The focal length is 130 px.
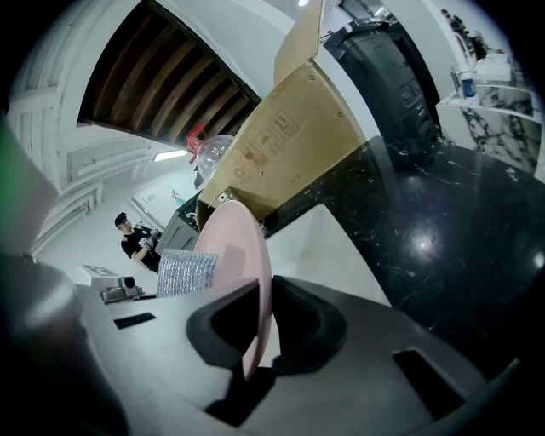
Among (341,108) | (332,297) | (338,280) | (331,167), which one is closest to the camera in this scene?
(332,297)

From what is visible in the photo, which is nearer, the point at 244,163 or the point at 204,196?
the point at 244,163

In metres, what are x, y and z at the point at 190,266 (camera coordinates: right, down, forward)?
(-0.092, 0.057, 0.123)

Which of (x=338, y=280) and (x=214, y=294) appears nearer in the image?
(x=214, y=294)

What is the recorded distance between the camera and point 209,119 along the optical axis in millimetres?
1517

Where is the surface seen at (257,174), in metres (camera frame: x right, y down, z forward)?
(-0.046, -0.120, 0.378)

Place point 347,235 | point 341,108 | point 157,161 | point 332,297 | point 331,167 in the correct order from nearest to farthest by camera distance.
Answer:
point 332,297
point 347,235
point 341,108
point 331,167
point 157,161

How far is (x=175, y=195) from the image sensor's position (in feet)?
3.017

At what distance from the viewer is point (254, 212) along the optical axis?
0.463 m

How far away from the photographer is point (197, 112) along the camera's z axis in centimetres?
133.7

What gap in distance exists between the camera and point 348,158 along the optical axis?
340 millimetres

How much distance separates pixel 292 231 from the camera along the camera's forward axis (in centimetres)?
32.1

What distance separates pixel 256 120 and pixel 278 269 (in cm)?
36.1

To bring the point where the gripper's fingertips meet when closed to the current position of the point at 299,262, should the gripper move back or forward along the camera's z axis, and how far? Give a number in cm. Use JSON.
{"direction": "forward", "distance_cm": 13.1}

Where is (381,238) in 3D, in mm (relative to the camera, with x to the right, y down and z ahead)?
(150, 32, 145)

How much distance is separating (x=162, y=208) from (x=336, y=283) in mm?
3103

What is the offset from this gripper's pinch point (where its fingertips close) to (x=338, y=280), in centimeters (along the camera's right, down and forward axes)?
(10.0, 4.1, 5.4)

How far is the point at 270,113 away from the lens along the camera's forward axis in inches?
10.79

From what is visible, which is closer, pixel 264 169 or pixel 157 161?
pixel 264 169

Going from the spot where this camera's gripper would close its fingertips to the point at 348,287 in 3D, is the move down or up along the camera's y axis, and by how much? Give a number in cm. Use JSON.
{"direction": "down", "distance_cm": 4.3}

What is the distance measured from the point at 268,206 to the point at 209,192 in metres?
0.208

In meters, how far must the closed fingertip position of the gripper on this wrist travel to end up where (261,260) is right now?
0.019

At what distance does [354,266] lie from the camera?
0.156m

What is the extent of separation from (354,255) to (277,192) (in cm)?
30.4

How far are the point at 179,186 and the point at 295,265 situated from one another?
338.9 cm

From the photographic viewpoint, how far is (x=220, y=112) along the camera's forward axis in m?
1.551

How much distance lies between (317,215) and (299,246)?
0.082 m
